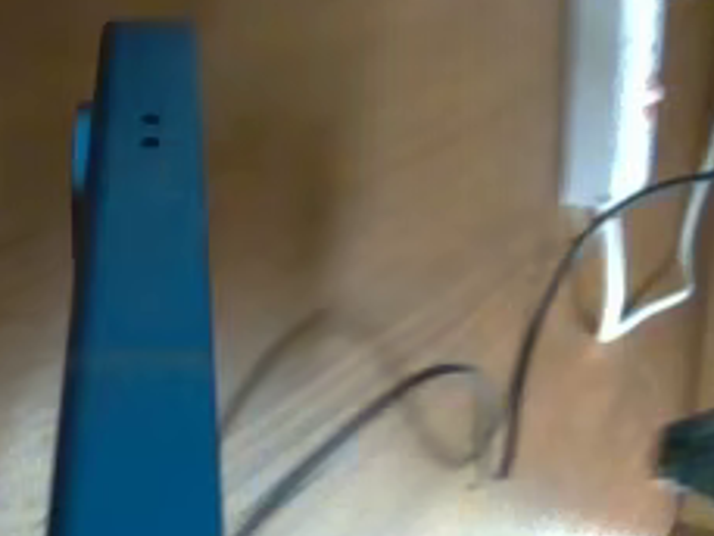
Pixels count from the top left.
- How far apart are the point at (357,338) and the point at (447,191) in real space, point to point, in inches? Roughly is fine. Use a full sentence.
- The straight-line distance between the point at (357,338) and the point at (447,191) is 3 inches.
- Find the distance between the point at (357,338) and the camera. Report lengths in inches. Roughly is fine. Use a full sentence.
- The estimated depth of the point at (357,338) from the camera is 14 inches.
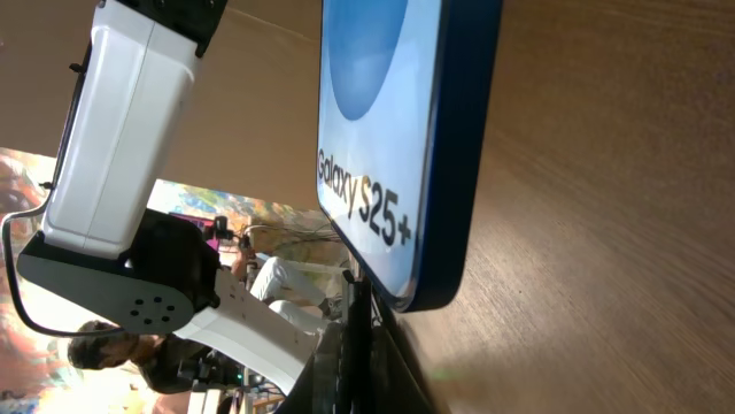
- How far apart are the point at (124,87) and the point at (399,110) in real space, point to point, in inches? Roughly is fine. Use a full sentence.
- The straight-line distance between the point at (124,87) and the point at (399,110) is 9 inches.
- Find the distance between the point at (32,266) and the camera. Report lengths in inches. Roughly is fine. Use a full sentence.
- The estimated depth of the point at (32,266) from the camera is 10 inches.
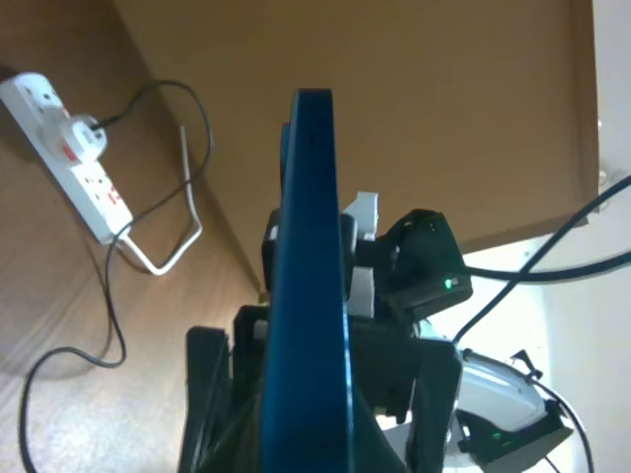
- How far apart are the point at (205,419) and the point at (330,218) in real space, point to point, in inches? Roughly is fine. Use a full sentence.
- The straight-line distance between the point at (205,419) and the point at (330,218) is 5 inches.
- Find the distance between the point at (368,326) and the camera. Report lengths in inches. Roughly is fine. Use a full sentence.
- The estimated depth of the point at (368,326) from the camera is 9 inches.
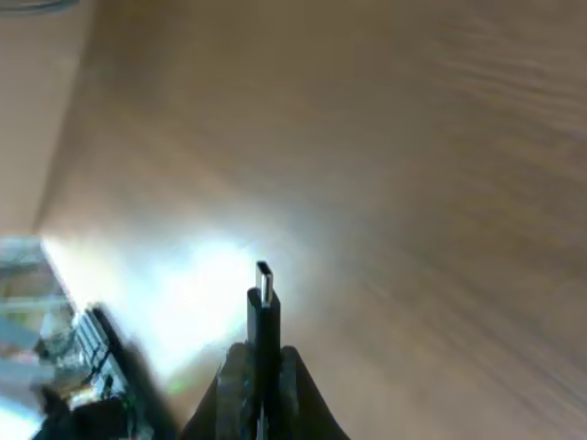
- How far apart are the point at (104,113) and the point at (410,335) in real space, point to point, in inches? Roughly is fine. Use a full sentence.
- The straight-line distance between the point at (104,113) and the point at (410,335) is 25 inches.
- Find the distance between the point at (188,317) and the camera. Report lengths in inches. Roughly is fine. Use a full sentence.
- The estimated depth of the point at (188,317) from the camera is 20 inches.
